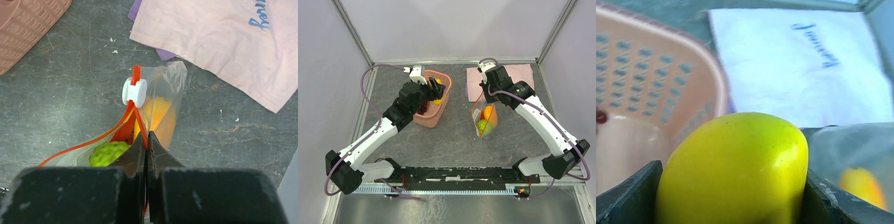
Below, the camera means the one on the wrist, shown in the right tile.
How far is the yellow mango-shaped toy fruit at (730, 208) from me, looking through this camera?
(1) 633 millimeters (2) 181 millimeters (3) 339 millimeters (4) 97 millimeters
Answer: (4)
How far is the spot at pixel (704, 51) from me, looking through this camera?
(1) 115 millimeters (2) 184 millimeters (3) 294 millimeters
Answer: (3)
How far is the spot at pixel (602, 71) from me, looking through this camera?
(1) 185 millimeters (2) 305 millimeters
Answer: (2)
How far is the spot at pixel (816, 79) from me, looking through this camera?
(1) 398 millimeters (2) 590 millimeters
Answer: (2)
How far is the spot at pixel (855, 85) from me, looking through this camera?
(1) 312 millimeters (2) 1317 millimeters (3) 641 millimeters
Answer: (3)
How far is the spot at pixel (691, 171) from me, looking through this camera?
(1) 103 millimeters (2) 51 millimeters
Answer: (1)
